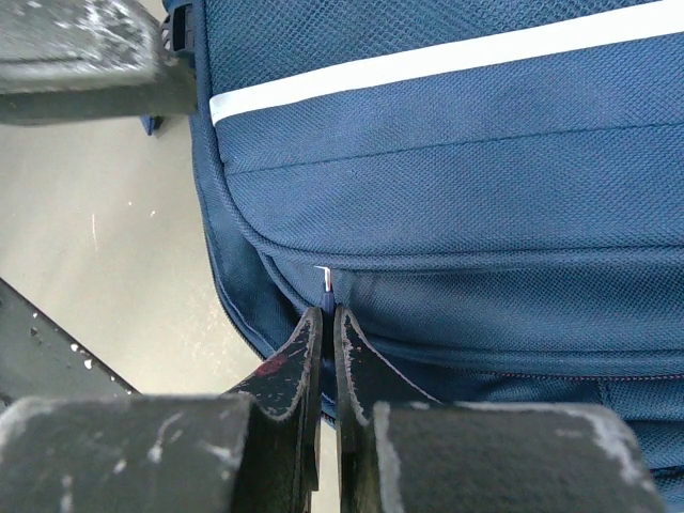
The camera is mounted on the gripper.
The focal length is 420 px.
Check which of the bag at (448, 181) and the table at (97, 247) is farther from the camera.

The table

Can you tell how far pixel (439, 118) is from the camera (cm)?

11.2 centimetres

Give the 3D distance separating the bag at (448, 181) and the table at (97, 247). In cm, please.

26.3 centimetres

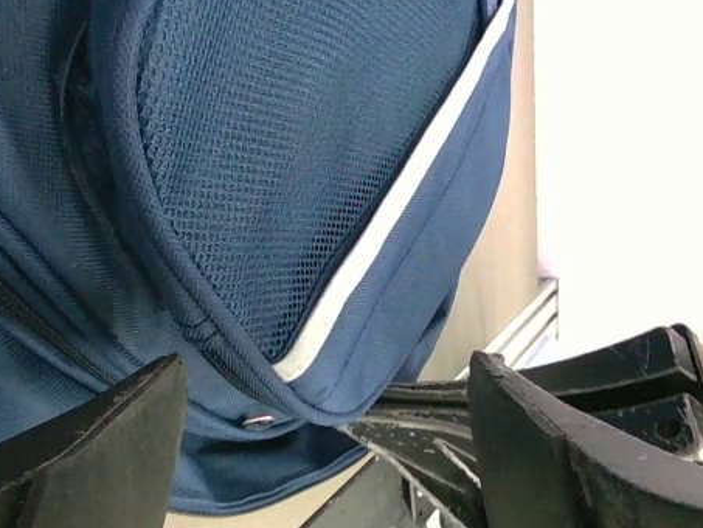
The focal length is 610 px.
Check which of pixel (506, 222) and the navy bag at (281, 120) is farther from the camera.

Pixel (506, 222)

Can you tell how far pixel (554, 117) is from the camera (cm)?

69.6 centimetres

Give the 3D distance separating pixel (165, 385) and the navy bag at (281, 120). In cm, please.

6.8 centimetres

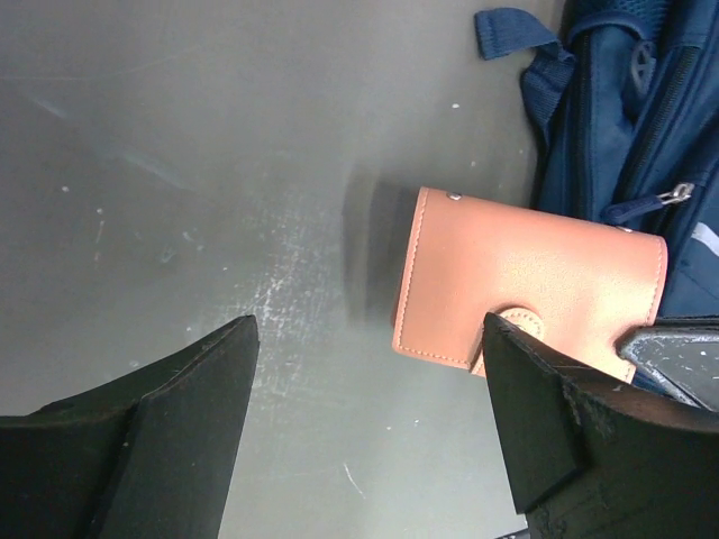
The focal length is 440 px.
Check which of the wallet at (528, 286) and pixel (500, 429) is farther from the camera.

The wallet at (528, 286)

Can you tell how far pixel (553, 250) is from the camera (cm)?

18.2 centimetres

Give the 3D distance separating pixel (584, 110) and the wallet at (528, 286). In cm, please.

13.0 centimetres

